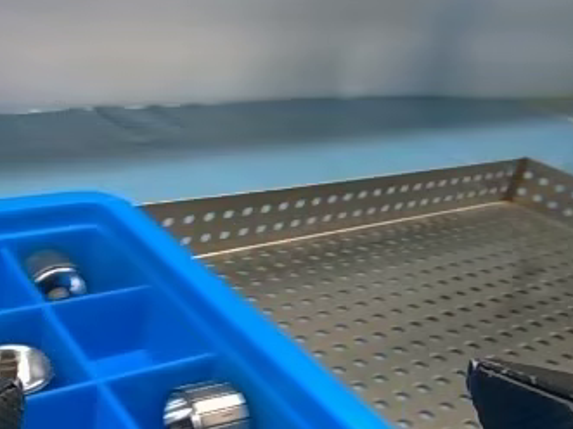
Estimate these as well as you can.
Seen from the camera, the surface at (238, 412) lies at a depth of 234 mm.
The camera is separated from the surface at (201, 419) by 225 mm.
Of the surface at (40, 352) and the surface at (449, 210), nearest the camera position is the surface at (40, 352).
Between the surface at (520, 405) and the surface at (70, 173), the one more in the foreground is the surface at (520, 405).
